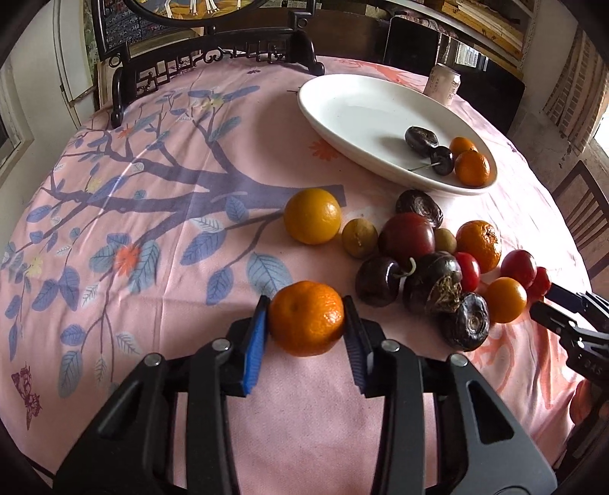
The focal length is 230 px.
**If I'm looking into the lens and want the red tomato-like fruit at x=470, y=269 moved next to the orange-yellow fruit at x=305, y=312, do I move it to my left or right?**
Right.

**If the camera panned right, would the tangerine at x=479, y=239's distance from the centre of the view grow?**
No.

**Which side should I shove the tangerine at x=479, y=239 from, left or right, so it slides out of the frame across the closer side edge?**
Left.

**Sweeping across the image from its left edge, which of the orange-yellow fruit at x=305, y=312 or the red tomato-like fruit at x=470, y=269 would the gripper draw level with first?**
The orange-yellow fruit.

